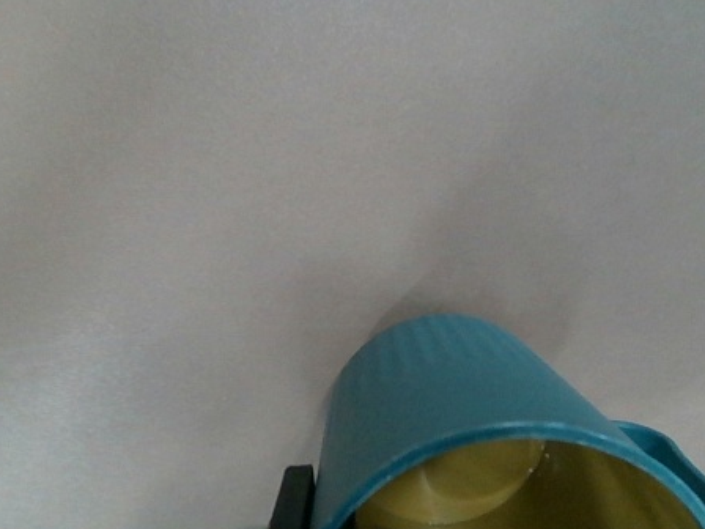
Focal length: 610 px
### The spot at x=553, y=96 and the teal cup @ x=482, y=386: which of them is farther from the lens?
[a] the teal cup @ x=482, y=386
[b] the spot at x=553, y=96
b

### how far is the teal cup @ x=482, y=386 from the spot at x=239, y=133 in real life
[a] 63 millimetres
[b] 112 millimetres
b

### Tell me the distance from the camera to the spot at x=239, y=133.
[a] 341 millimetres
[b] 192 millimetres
b

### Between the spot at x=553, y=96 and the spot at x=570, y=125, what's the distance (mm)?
11 millimetres

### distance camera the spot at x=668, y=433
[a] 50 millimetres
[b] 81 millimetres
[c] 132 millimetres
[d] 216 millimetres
d

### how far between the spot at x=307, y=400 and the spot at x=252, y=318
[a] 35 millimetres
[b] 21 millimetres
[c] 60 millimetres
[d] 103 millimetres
a

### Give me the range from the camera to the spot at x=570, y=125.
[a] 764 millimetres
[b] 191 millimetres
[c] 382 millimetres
b

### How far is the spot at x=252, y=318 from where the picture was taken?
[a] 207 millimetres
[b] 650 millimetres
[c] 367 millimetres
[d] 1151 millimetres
a

